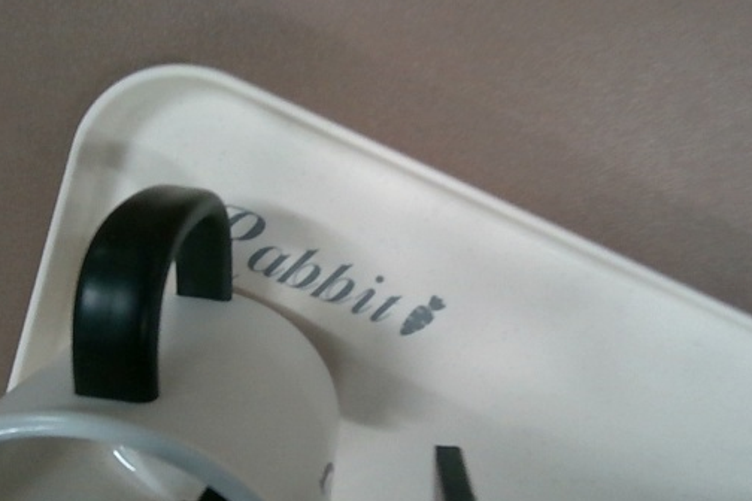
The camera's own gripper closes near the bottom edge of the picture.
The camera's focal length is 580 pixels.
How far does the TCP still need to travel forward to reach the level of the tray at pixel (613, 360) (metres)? 0.025m
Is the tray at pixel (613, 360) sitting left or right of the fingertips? Right
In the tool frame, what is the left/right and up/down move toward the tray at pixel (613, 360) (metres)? 0.085m to the right, 0.034m up
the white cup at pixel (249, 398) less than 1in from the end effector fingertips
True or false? False
